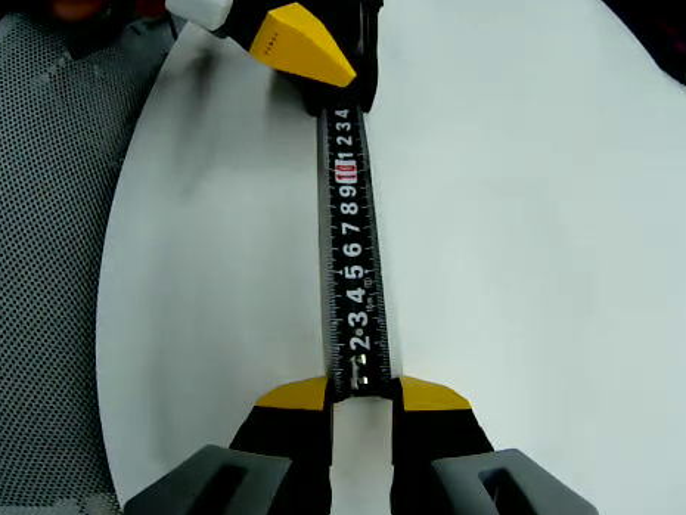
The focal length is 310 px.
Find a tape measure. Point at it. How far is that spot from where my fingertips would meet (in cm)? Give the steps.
Where the fingertips would meet: pixel (373, 362), depth ≈ 12.5 cm
Tape measure: pixel (354, 312), depth ≈ 11.7 cm
Forward = object depth − fingertip depth = 11.7 − 12.5 = -0.8 cm
Right of the fingertips ≈ -0.7 cm
Down from the fingertips ≈ -2.6 cm
Straight-line distance = √(forward² + right² + down²) = √((-0.8)² + (-0.7)² + (-2.6)²) = 2.8 cm
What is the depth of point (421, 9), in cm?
22.6
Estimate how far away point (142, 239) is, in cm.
15.3
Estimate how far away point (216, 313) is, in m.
0.138
